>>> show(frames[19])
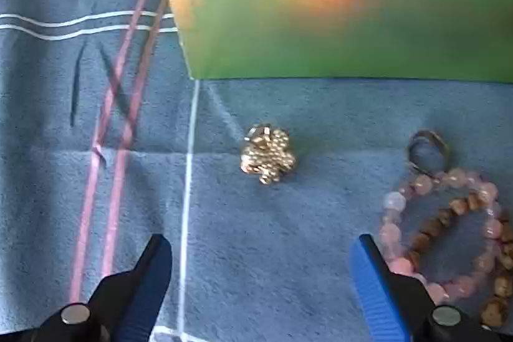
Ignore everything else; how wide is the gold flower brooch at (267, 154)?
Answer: ~0.9 inches
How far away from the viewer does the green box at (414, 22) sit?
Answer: ~5.8 inches
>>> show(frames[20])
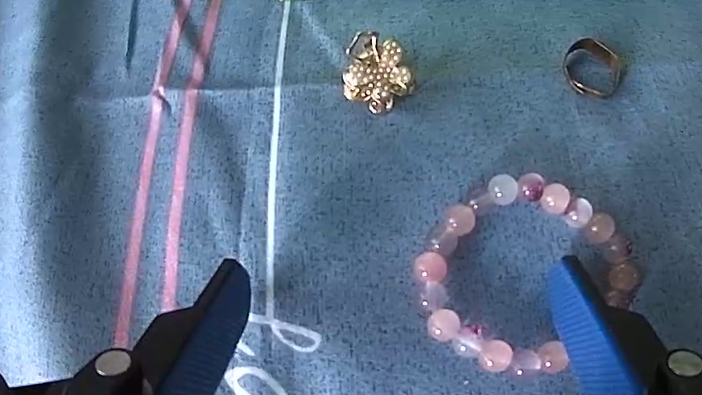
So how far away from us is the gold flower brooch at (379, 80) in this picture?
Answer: ~5.7 inches
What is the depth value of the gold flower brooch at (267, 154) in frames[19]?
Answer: ~5.9 inches
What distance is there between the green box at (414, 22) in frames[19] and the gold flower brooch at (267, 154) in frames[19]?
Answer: ~3.3 inches
